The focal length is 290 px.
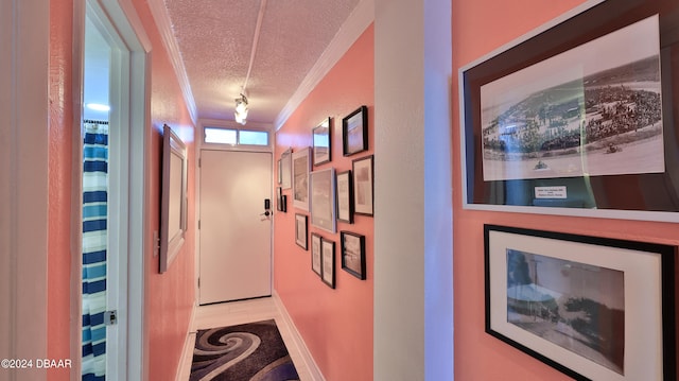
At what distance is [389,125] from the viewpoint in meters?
1.14

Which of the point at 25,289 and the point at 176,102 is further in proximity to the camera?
the point at 176,102

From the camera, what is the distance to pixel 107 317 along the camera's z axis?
1.22 m

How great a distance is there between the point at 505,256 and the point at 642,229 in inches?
11.2

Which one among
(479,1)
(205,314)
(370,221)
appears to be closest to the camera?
(479,1)

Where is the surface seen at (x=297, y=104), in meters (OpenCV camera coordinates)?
(-0.41, -0.84, 2.83)

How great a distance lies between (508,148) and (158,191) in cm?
164

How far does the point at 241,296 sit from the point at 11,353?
12.4 ft

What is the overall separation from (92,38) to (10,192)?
1156 mm

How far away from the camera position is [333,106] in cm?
193

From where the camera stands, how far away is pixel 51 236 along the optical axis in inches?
23.2

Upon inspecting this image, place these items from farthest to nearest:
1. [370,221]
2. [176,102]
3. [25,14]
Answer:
1. [176,102]
2. [370,221]
3. [25,14]

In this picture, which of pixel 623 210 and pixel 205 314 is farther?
pixel 205 314

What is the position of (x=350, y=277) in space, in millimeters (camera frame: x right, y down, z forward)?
(65, 506, 1691)

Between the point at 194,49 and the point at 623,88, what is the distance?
2136 millimetres

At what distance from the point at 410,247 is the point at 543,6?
2.47 ft

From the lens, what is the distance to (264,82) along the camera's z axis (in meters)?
2.51

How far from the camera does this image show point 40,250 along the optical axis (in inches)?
18.9

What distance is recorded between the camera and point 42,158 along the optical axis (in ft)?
1.61

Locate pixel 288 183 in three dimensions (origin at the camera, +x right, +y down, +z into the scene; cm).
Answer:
(-57, -8, 320)

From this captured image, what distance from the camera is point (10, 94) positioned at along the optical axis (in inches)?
16.1

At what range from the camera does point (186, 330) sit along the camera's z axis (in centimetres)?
272

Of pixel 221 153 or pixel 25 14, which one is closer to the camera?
pixel 25 14
